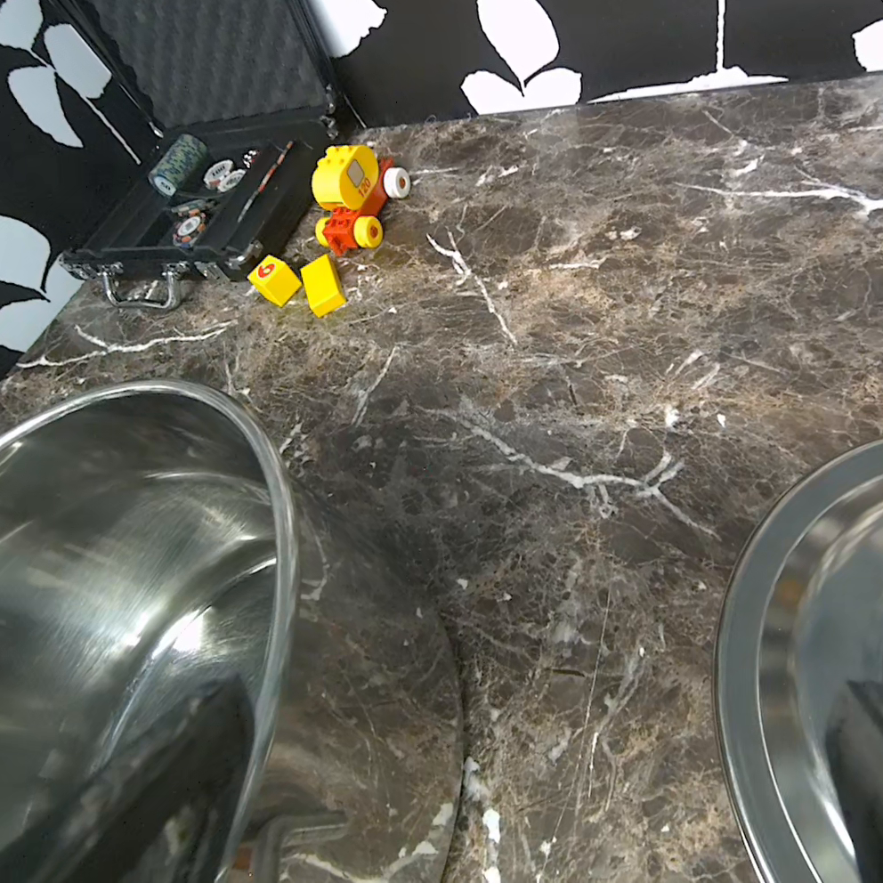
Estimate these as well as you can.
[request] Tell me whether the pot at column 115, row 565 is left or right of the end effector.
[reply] Left.
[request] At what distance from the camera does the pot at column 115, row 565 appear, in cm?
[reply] 32.0 centimeters.
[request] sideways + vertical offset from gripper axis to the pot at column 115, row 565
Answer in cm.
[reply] 22.6 centimeters left, then 14.5 centimeters down.
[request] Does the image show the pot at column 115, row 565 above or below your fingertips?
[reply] Above.
